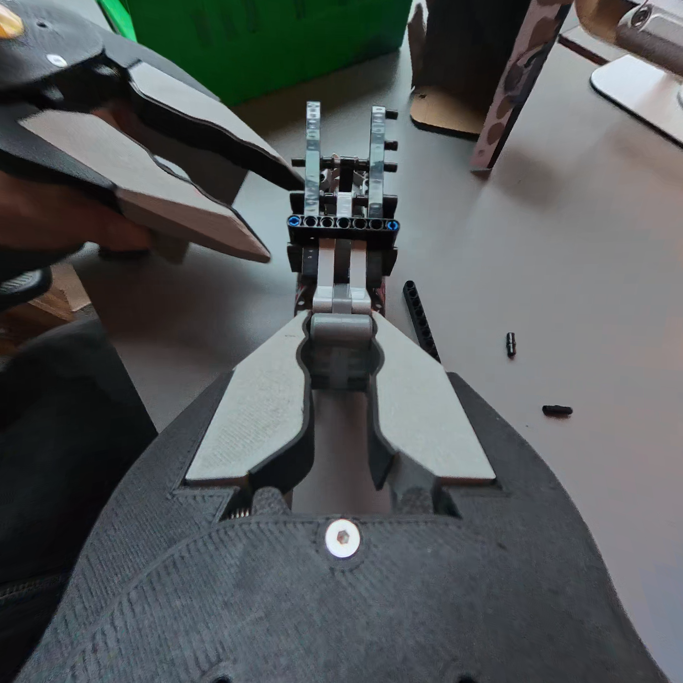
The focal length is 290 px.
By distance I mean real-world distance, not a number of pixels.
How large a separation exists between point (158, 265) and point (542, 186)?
341 mm

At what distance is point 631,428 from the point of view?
184mm

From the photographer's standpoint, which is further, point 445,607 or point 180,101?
point 180,101

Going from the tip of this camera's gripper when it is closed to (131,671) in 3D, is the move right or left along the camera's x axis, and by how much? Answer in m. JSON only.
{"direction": "left", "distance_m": 0.027}

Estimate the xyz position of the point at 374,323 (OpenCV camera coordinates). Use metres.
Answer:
(0.014, -0.008, 0.121)

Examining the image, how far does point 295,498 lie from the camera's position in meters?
0.17

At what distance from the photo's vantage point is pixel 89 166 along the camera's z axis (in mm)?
113

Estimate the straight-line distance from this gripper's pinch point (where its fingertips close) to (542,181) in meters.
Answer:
0.26

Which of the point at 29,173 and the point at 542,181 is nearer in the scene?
the point at 29,173

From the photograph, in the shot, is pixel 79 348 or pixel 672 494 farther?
pixel 79 348

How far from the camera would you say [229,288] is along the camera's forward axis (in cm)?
21.8

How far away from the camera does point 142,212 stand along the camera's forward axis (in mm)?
122

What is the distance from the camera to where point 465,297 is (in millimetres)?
218

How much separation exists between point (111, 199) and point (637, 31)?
399 millimetres

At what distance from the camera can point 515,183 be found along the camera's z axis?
0.866 ft

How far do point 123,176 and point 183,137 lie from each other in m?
0.06

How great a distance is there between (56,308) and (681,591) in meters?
1.31

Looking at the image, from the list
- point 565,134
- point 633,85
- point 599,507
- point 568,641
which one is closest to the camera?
point 568,641

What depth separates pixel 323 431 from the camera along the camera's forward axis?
18.0cm

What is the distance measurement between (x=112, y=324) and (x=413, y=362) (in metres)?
0.22

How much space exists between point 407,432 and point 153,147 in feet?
0.68

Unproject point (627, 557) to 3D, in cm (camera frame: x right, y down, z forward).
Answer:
(15.8, 11.9, 15.8)

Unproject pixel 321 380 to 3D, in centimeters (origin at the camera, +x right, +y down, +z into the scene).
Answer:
(-0.9, 1.7, 12.5)

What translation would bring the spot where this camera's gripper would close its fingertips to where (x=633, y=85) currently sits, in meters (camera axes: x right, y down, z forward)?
(0.323, -0.269, 0.164)

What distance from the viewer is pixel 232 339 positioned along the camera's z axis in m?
0.20

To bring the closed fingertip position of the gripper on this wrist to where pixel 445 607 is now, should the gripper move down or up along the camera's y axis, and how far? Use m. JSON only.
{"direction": "down", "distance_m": 0.053}

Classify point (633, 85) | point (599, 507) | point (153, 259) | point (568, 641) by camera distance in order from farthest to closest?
point (633, 85) → point (153, 259) → point (599, 507) → point (568, 641)
